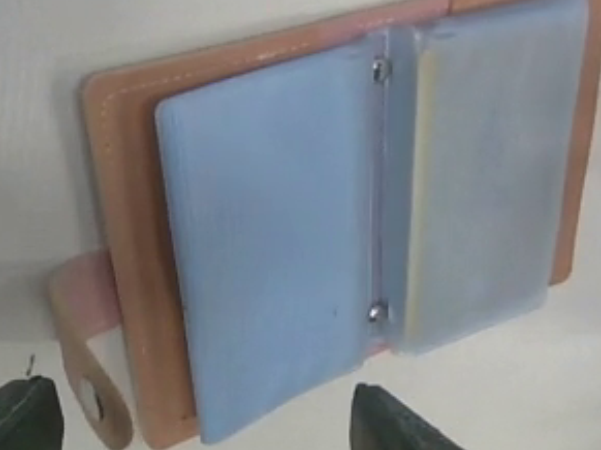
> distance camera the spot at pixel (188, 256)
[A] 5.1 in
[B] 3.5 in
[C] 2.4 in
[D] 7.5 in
[D] 7.5 in
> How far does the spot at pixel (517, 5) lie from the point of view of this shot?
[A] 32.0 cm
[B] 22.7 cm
[B] 22.7 cm
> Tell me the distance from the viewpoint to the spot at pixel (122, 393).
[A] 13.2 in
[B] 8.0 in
[B] 8.0 in
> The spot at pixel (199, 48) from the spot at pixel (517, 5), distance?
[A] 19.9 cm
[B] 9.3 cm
[B] 9.3 cm
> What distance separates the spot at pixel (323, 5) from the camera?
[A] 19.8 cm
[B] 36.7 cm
[A] 19.8 cm
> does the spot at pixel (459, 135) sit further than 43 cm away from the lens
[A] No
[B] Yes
[A] No
